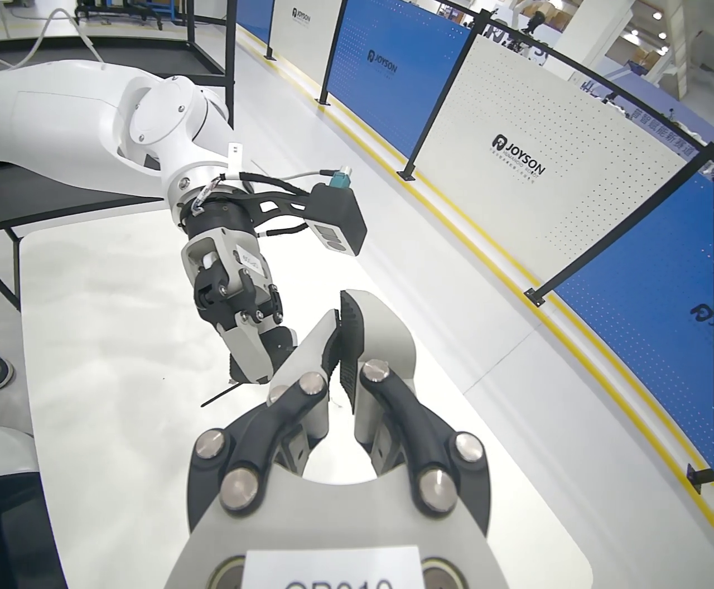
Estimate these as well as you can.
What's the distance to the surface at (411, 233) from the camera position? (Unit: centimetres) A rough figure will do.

172 centimetres

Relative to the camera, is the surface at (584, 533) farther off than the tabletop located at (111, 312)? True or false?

true

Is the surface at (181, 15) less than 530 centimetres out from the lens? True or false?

true

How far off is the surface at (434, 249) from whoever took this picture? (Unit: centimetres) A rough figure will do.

170 centimetres

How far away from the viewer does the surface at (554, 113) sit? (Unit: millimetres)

1303 millimetres

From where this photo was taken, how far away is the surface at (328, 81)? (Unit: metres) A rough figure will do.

2.30 metres

